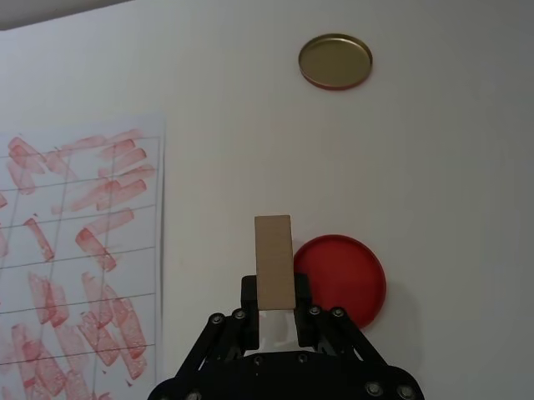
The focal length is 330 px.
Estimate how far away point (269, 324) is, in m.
0.213
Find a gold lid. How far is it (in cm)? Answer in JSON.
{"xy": [335, 60], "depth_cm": 30.0}
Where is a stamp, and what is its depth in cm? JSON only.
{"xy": [275, 262], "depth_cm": 16.0}
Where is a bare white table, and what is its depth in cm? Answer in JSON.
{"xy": [434, 167], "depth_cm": 25.0}
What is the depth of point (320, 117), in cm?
27.7
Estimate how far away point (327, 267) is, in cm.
22.2
